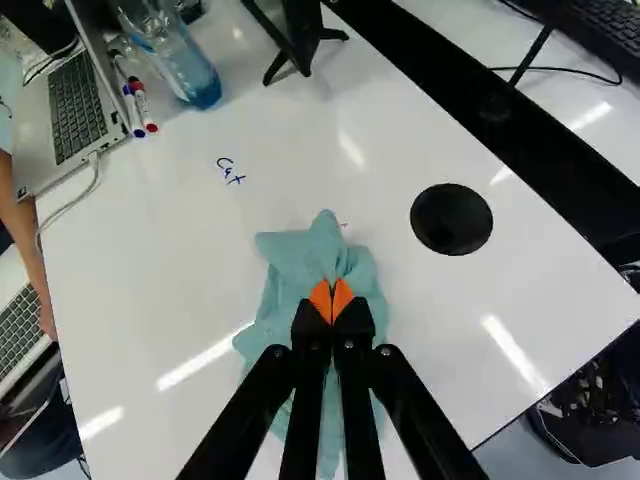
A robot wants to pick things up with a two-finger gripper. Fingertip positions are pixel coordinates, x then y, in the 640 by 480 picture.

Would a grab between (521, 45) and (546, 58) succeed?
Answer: Yes

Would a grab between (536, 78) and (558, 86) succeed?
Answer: No

